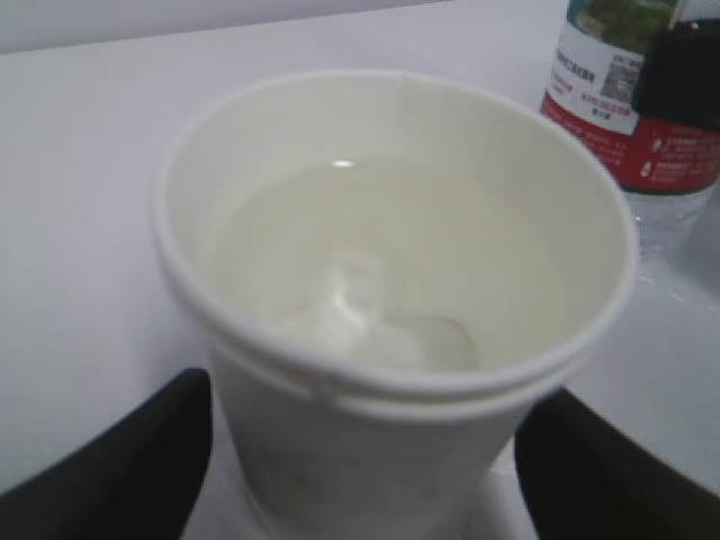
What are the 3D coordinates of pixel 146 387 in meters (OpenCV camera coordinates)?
(-0.056, 0.036, 0.147)

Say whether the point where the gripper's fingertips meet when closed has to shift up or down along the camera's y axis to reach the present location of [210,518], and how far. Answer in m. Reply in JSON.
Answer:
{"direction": "down", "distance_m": 0.028}

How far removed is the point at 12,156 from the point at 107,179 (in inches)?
1.75

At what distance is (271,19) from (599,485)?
367 millimetres

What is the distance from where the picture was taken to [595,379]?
6.18 inches

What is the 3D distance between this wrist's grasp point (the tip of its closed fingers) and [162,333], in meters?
0.073

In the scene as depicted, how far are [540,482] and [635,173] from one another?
0.130 m

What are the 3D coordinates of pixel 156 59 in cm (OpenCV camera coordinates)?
(-11.4, -10.8, 31.4)

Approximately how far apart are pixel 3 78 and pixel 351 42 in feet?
0.632

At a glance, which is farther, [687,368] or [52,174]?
[52,174]

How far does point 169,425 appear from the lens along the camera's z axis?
95mm

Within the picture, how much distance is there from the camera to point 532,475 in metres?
0.111

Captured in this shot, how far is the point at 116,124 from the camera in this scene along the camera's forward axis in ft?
0.840

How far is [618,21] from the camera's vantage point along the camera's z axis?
0.182 m

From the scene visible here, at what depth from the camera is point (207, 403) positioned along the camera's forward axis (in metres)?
0.115

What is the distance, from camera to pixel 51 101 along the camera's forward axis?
0.881 ft

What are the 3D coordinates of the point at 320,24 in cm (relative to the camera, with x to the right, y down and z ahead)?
(-2.7, -15.2, 37.0)

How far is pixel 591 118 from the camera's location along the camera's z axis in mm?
198

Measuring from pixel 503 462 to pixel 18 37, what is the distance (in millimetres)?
339

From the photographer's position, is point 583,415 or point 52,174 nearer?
point 583,415

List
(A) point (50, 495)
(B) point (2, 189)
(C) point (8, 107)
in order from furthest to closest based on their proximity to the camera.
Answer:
1. (C) point (8, 107)
2. (B) point (2, 189)
3. (A) point (50, 495)

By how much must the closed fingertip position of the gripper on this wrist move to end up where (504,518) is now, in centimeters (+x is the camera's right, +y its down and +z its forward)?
(3.1, 2.9, 0.6)

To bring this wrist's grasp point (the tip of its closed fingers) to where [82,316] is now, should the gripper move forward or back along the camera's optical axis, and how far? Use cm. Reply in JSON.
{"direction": "forward", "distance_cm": 4.5}

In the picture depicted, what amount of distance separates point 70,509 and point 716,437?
150 millimetres

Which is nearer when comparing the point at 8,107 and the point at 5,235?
the point at 5,235

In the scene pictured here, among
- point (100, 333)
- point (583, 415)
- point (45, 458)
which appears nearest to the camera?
point (583, 415)

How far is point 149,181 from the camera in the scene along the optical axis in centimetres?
22.2
